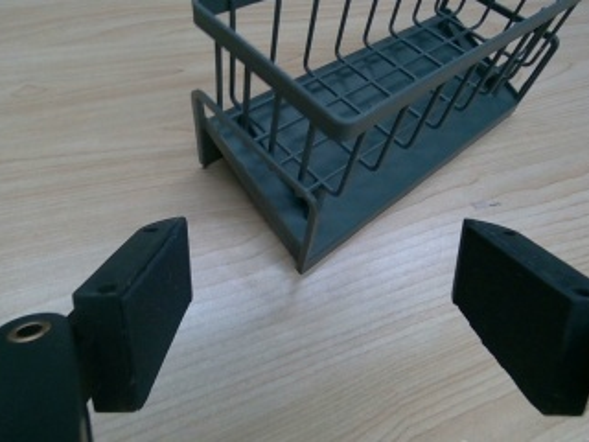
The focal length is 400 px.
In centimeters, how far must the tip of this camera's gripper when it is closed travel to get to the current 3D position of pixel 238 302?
10.1

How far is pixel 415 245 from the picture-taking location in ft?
0.777

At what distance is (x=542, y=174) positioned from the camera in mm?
287

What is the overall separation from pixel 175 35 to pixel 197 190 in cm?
16.1

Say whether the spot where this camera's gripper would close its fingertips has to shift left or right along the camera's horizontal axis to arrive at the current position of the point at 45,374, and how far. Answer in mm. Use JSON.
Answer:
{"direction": "left", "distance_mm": 40}

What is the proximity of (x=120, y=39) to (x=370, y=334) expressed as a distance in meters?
0.283

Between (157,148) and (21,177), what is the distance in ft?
0.254

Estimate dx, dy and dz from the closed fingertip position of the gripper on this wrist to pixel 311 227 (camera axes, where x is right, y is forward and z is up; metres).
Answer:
(0.001, 0.074, 0.005)

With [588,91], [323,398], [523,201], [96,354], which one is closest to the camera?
[96,354]

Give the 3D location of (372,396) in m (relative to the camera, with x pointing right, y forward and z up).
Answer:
(0.036, 0.186, -0.082)

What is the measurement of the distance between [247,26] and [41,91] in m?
0.170

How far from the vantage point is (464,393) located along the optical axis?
194 millimetres

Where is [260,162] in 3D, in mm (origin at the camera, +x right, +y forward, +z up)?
(-18, 213, 31)

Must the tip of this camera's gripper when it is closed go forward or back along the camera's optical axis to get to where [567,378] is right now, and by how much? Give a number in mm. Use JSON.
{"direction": "back", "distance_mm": 46}

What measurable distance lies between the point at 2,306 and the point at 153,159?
111mm

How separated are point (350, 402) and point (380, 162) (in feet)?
0.403

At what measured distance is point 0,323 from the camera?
179 mm

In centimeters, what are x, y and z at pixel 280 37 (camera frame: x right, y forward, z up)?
(-1.2, 33.7, 15.5)

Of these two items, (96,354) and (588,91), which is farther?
(588,91)

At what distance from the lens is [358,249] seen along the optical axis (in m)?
0.229

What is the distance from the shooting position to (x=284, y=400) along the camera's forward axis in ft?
0.590

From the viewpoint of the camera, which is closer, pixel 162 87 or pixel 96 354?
pixel 96 354

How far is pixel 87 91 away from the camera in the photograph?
0.270 metres

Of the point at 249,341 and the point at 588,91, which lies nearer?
the point at 249,341

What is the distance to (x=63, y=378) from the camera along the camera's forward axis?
51 mm

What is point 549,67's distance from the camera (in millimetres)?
369

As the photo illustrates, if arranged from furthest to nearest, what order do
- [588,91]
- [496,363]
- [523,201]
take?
[588,91] → [523,201] → [496,363]
